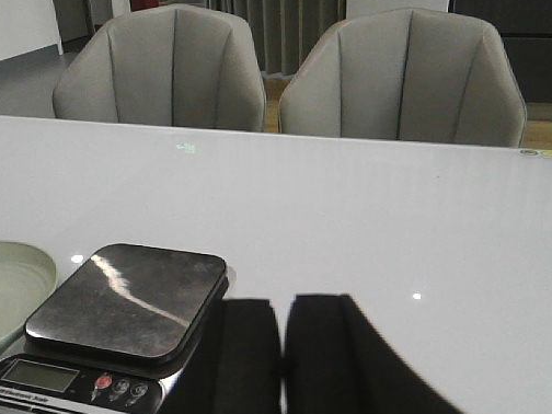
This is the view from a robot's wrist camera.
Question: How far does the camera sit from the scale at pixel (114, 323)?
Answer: Around 44.3 centimeters.

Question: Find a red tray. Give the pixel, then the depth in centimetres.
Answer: I can't tell, because I don't see any red tray.

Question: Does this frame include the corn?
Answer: No.

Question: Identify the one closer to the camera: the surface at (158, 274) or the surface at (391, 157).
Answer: The surface at (158, 274).

